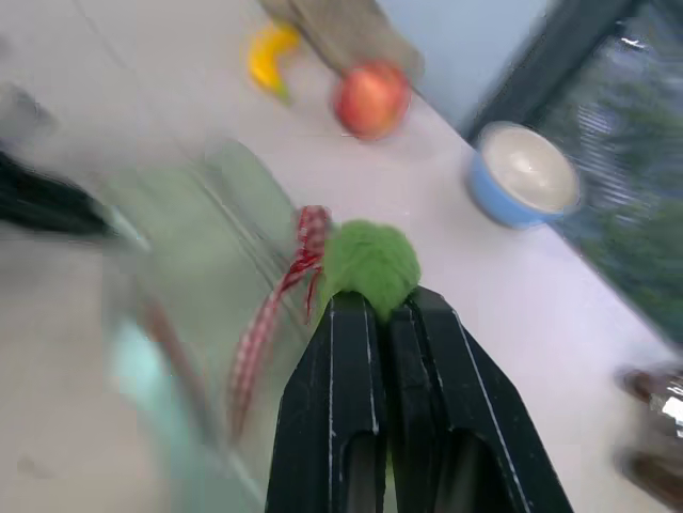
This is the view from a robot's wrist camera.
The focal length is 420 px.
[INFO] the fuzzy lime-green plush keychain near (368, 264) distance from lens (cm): 9.0
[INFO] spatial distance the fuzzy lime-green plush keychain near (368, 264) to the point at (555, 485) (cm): 5.1
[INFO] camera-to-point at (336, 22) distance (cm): 52.8
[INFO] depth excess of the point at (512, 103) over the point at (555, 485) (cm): 62.6
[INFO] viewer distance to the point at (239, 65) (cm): 51.0
